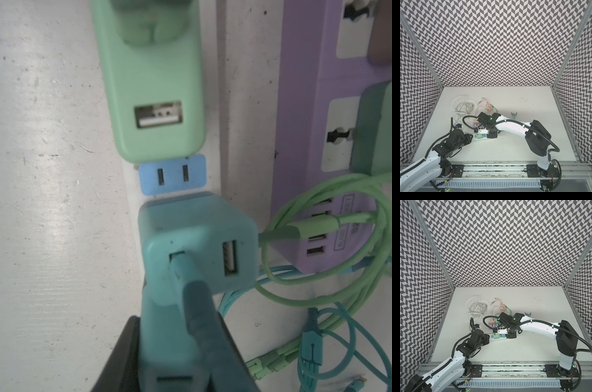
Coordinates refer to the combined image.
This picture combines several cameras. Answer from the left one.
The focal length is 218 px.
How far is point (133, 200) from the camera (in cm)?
11.2
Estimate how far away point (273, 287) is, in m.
0.176
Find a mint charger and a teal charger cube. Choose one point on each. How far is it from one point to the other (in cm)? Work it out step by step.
Mint charger: at (153, 85), depth: about 6.7 cm
Teal charger cube: at (198, 230), depth: about 8.3 cm
Gap in the image plane: about 4.6 cm
Depth gap = 8.3 - 6.7 = 1.6 cm
Distance = sqrt(gap in the image plane^2 + depth gap^2) = sqrt(4.6^2 + 1.6^2) = 4.9 cm
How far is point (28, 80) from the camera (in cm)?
11.6
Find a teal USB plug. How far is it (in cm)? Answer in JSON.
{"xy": [179, 268], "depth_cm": 7.6}
